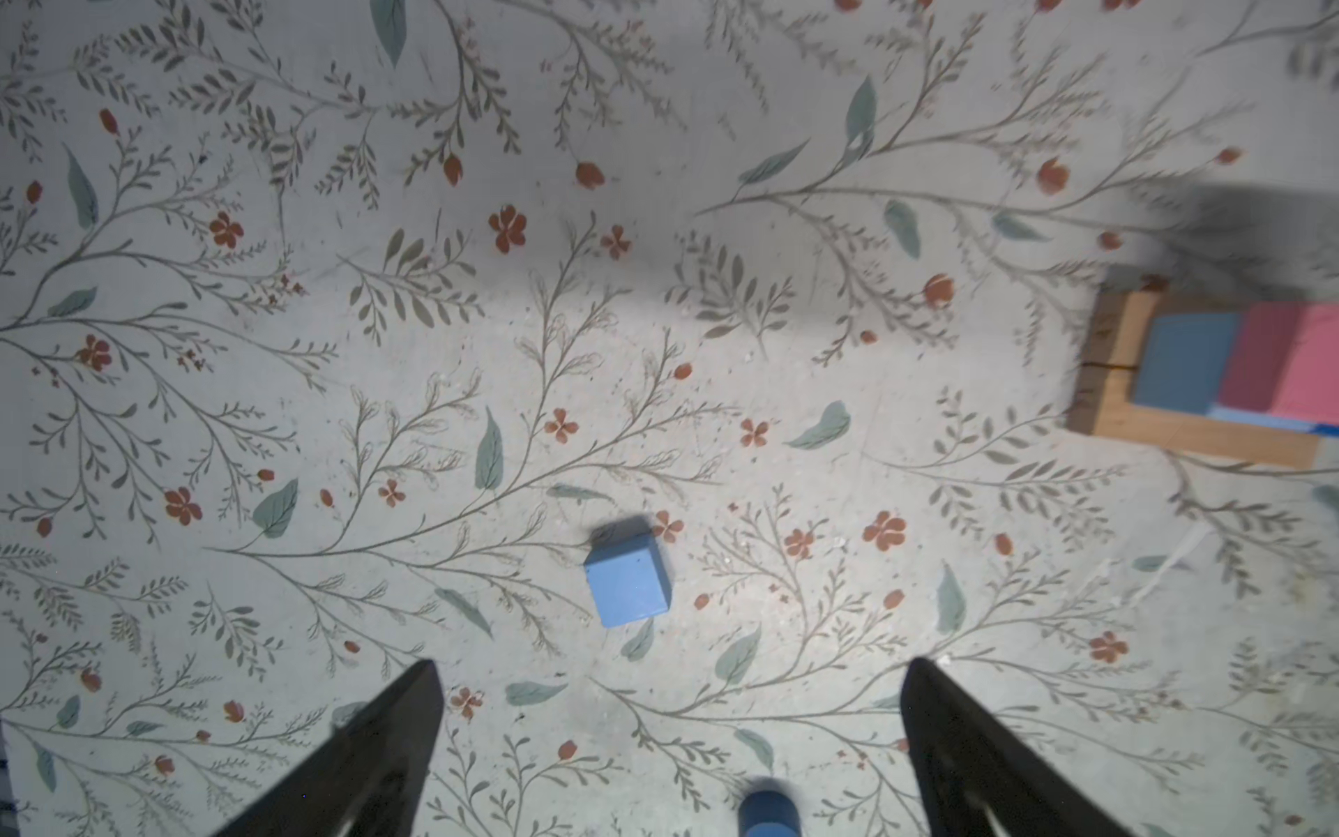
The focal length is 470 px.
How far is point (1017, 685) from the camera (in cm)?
20.6
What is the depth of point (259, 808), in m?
0.06
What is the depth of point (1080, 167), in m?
0.17
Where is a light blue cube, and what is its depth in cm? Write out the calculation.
Position in the image: (626, 579)
Edges: (591, 592), (663, 569)
Span in the image = √((663 - 591)² + (592 - 569)²) = 76 px
Real span ≈ 3.3 cm
Depth = focal length × real span / span in the image = 470 × 3.3 / 76 = 20.4 cm
